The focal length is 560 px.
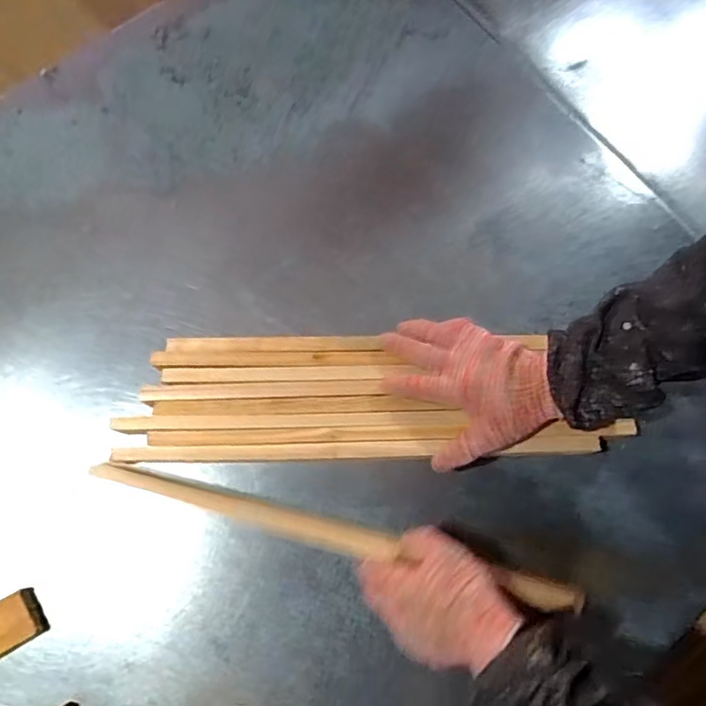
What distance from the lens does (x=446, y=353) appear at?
563 millimetres

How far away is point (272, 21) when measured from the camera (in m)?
0.75

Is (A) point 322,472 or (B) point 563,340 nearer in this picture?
(B) point 563,340

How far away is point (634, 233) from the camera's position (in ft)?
2.27

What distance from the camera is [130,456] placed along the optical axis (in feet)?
1.83

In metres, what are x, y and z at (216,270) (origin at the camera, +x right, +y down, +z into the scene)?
(-0.161, -0.097, 0.657)

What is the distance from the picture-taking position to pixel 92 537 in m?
0.59

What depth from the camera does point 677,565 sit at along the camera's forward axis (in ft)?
1.98

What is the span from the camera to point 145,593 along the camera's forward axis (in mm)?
573

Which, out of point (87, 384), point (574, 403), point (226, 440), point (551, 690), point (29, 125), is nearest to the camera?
point (551, 690)

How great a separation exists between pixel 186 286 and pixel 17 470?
269mm

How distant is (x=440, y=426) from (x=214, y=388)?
0.769ft

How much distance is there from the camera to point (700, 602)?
1.919ft

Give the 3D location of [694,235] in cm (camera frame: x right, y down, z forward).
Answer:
(42.2, -14.5, 69.0)

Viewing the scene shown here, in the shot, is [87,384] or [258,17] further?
[258,17]

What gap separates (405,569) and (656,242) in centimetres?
49.8

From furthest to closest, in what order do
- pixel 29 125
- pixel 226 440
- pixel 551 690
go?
pixel 29 125
pixel 226 440
pixel 551 690

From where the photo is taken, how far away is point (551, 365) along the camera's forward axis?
51.1cm

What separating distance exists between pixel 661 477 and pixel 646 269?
246 mm

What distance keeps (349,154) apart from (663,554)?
590 millimetres

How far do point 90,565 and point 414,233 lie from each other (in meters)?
0.52

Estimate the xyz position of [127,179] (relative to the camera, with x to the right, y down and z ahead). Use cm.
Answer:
(-27.8, -21.4, 68.8)

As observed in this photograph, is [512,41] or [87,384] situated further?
[512,41]
